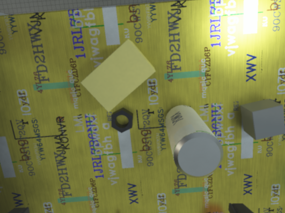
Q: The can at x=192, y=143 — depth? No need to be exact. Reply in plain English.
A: The can at x=192, y=143 lies at roughly 23cm from the camera.
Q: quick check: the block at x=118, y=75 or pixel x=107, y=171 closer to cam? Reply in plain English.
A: Between pixel x=107, y=171 and the block at x=118, y=75, the nearer to the camera turns out to be the block at x=118, y=75.
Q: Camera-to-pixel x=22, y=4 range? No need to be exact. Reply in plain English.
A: In this image, the depth of pixel x=22, y=4 is roughly 90cm.
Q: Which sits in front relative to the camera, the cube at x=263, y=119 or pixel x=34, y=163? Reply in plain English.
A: Looking at the cube at x=263, y=119 and pixel x=34, y=163, what sits nearer the lens is the cube at x=263, y=119.
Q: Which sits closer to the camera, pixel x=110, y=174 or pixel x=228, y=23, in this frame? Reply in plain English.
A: Of pixel x=110, y=174 and pixel x=228, y=23, the one in front from the camera's view is pixel x=228, y=23.
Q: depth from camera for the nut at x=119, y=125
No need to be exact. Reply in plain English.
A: The distance from the camera to the nut at x=119, y=125 comes out to 36cm.
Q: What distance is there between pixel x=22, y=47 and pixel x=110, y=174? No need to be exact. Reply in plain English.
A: Taking depth into account, pixel x=22, y=47 and pixel x=110, y=174 are 24cm apart.
